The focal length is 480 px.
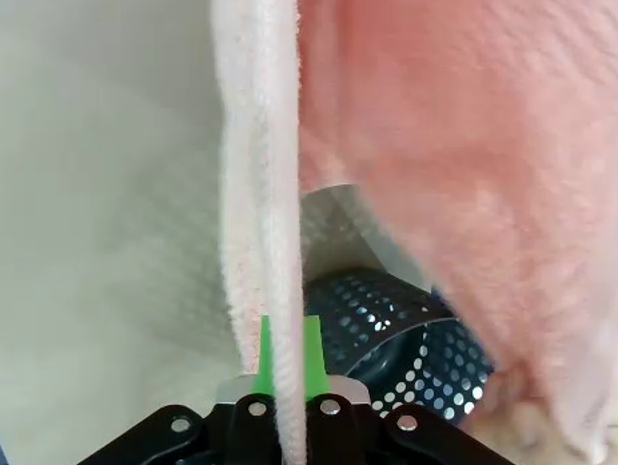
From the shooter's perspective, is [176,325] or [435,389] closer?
[176,325]

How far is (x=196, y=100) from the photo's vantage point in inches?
18.45

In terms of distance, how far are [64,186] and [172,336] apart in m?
0.212

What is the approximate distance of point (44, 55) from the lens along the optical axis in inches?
15.76

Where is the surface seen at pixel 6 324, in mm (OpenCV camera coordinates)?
(-340, 106, 463)

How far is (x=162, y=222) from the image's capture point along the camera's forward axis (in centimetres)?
49.5

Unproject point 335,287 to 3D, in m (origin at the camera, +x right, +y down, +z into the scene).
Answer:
(0.031, 0.063, 0.544)

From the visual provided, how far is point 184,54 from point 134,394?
40.2 cm

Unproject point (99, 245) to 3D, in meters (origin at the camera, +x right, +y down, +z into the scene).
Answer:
(-0.221, 0.014, 0.478)

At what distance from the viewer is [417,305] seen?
0.450m

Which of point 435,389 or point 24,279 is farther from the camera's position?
point 435,389

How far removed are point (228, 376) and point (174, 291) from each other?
0.449 ft

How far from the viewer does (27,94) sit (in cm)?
40.5

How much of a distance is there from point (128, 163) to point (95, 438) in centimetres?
36.2

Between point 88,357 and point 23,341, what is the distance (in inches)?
3.17

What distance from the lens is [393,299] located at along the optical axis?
0.473m

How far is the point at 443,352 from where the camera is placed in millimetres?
584

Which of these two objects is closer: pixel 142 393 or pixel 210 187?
pixel 210 187

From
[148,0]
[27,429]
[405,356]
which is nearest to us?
[148,0]

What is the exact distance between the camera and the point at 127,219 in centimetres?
48.1

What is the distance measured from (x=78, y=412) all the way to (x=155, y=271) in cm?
21.8

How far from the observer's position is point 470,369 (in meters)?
0.540

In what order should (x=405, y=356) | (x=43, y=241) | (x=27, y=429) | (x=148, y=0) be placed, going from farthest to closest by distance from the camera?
(x=405, y=356) → (x=27, y=429) → (x=43, y=241) → (x=148, y=0)
